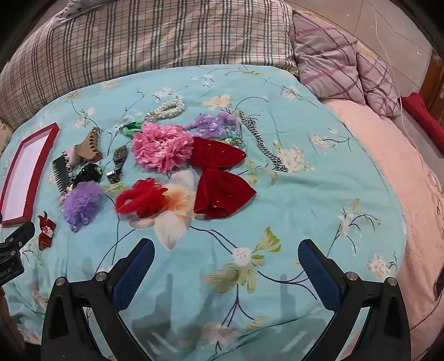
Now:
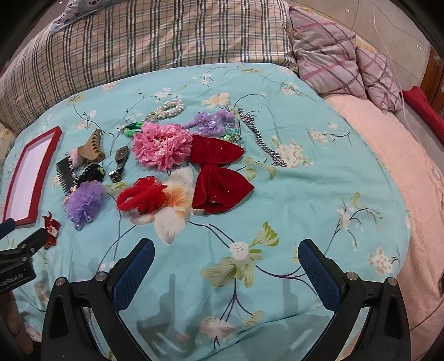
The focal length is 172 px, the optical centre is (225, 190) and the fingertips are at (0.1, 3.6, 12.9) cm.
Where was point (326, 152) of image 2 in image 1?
[326, 157]
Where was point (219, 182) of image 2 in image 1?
[221, 186]
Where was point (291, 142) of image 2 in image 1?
[292, 147]
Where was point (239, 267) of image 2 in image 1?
[242, 273]
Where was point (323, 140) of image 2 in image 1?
[324, 145]
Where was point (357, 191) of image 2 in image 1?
[357, 197]
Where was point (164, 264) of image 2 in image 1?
[165, 269]
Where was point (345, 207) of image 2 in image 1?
[345, 213]
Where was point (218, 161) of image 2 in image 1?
[220, 164]
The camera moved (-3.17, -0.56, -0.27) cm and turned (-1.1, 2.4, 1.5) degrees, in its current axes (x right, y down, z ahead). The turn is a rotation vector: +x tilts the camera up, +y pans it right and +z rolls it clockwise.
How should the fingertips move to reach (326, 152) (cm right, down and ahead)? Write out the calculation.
In image 1: (326, 157)
Lens distortion: too large to triangulate
Depth ≈ 25.4 cm
Right of the camera ≈ 17.4 cm
Down from the camera ≈ -6.7 cm
From the fingertips = (right, down, depth) − fingertips = (17.4, -6.7, 25.4) − (0.1, 3.6, 12.9) = (17.3, -10.3, 12.5) cm
Between the fingers? no
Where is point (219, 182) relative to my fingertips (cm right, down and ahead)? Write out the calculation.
In image 1: (221, 186)
Lens distortion: small
With the camera's turn undone = (221, 186) rotated by (1.1, -2.4, -1.5) degrees = (214, 183)
Shift in x = 214 − 219 = -5 px, too small to triangulate
Depth ≈ 21.1 cm
Right of the camera ≈ -0.6 cm
Down from the camera ≈ -1.1 cm
From the fingertips = (right, down, depth) − fingertips = (-0.6, -1.1, 21.1) − (0.1, 3.6, 12.9) = (-0.7, -4.7, 8.2) cm
Between the fingers? no
